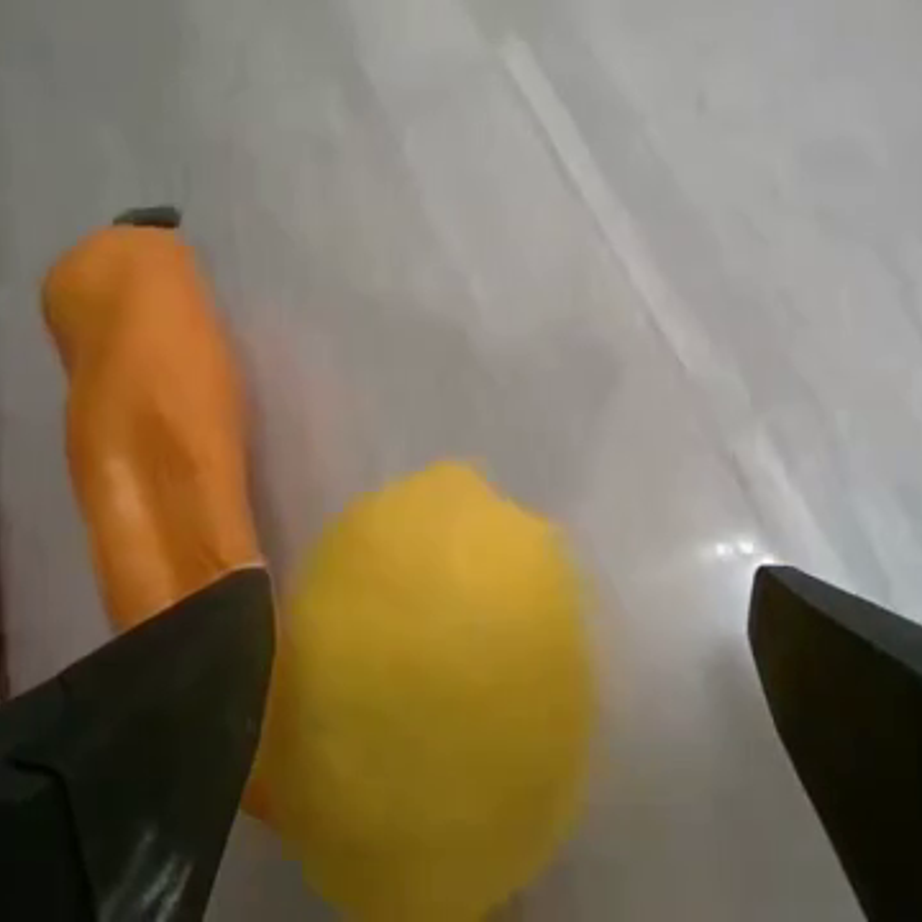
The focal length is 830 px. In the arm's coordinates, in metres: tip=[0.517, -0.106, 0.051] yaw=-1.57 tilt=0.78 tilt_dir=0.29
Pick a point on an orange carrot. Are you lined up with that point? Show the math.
Orange carrot: pixel (152, 439)
Going straight down, the gripper lands at: (519, 611)
Offset right in the image ≈ -0.067 m
Offset up in the image ≈ 0.036 m
Image right, in the arm's axes = (cos(yaw), sin(yaw)) = (cos(-1.57), sin(-1.57)) = (0.001, -1.000)
Image up, in the arm's axes = (-sin(yaw), cos(yaw)) = (1.000, 0.001)
Move = offset right × image right + offset up × image up = -0.067 × (0.001, -1.000) + 0.036 × (1.000, 0.001) = (0.036, 0.067) m
Goal = tip + move = (0.517, -0.106) + (0.036, 0.067) = (0.553, -0.039) m
Distance to move = √(0.036² + 0.067²) = 0.076 m
Lined up (within 0.02 m)? 0.076 ≥ 0.02, so no
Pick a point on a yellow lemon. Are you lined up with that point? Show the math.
Yellow lemon: pixel (426, 679)
Going straight down, the gripper lands at: (519, 611)
Offset right in the image ≈ -0.012 m
Offset up in the image ≈ -0.009 m
Image right, in the arm's axes = (cos(yaw), sin(yaw)) = (cos(-1.57), sin(-1.57)) = (0.001, -1.000)
Image up, in the arm's axes = (-sin(yaw), cos(yaw)) = (1.000, 0.001)
Move = offset right × image right + offset up × image up = -0.012 × (0.001, -1.000) + (-0.009) × (1.000, 0.001) = (-0.009, 0.012) m
Goal = tip + move = (0.517, -0.106) + (-0.009, 0.012) = (0.508, -0.094) m
Distance to move = √((-0.009)² + 0.012²) = 0.015 m
Lined up (within 0.02 m)? 0.015 < 0.02, so yes
